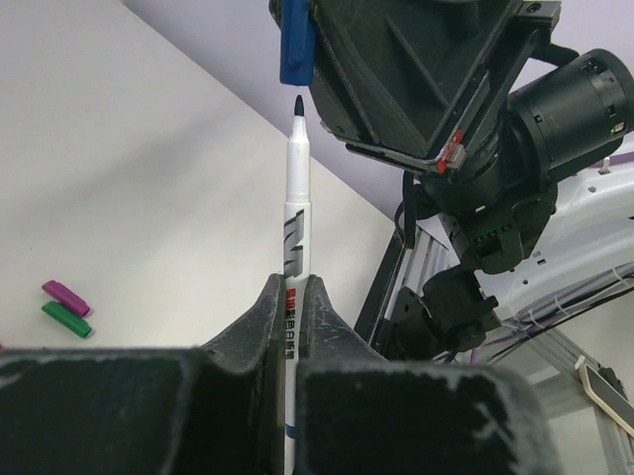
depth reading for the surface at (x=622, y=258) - 38.1 cm
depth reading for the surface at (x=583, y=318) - 82.4 cm
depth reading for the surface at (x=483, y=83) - 16.9 cm
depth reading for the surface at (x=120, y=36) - 63.0 cm
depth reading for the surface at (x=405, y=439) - 3.0 cm
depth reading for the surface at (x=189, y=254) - 44.2 cm
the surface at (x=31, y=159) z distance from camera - 40.8 cm
